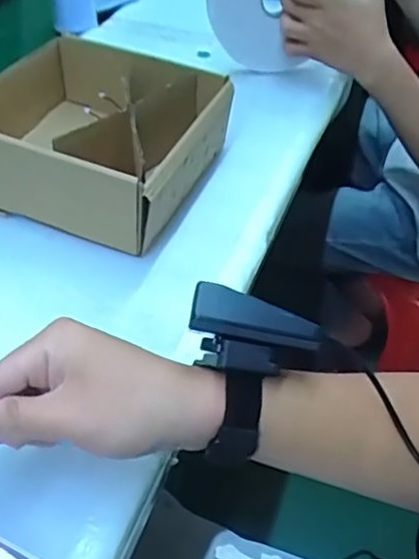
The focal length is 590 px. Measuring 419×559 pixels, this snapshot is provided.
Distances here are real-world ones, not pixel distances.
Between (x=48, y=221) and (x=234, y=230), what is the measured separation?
15.6cm

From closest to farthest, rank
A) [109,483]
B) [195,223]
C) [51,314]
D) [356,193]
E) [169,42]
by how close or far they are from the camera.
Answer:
[109,483], [51,314], [195,223], [169,42], [356,193]

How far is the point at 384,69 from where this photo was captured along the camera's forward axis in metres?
0.67

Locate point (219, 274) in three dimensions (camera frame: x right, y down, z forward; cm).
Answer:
(0.8, -0.4, 48.0)

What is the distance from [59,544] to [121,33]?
0.67 meters

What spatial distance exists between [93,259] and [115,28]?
1.512 ft

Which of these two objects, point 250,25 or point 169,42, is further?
point 169,42

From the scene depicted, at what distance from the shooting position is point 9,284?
0.45 meters

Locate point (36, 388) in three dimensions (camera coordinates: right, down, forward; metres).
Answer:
(-0.091, 0.057, 0.307)

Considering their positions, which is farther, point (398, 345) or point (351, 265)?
point (398, 345)

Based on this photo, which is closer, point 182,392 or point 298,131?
point 182,392

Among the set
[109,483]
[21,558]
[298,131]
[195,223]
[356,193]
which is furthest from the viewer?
[356,193]

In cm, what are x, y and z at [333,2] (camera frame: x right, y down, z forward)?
(12.9, -28.8, 63.1)

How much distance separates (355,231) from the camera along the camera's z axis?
0.89m

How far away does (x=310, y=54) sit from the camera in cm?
68.5

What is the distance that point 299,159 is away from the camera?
597 mm

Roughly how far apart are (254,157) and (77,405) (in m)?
0.38

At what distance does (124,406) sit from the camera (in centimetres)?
29.5

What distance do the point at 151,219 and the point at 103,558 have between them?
24.1 centimetres

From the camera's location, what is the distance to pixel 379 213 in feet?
2.95

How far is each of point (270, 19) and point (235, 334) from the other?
1.624 ft

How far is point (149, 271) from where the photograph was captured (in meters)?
0.47

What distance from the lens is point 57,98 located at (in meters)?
0.62
